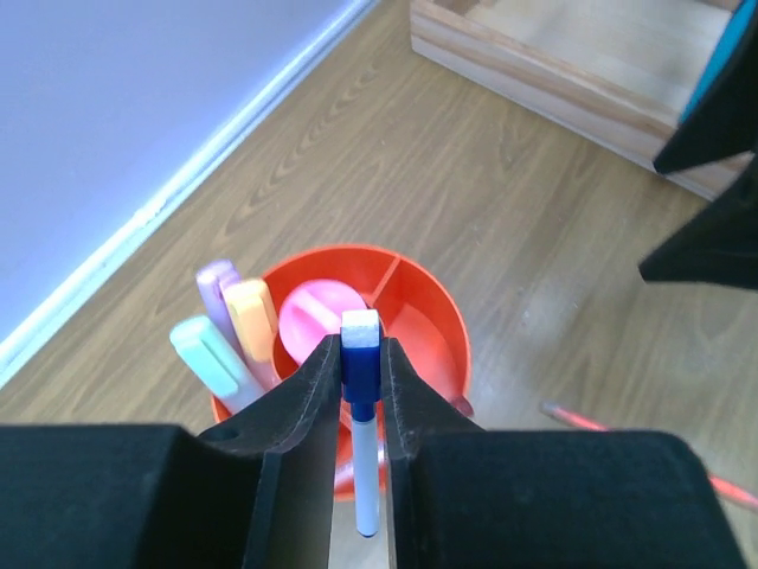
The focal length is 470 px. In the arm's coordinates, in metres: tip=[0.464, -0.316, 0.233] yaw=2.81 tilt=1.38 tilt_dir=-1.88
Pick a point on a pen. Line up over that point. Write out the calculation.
Pen: at (198, 343)
Going straight down, the gripper lands at: (362, 348)
Offset right in the image ≈ -0.095 m
Offset up in the image ≈ 0.034 m
Image right, in the arm's axes = (cos(yaw), sin(yaw)) = (cos(2.81), sin(2.81)) = (-0.946, 0.326)
Image up, in the arm's axes = (-sin(yaw), cos(yaw)) = (-0.326, -0.946)
Move = offset right × image right + offset up × image up = -0.095 × (-0.946, 0.326) + 0.034 × (-0.326, -0.946) = (0.079, -0.063) m
Target = tip + move = (0.464, -0.316) + (0.079, -0.063) = (0.543, -0.379) m
Length of the move = √(0.079² + (-0.063)²) = 0.101 m
Lined up to begin with (within 0.02 m)? 0.101 ≥ 0.02, so no
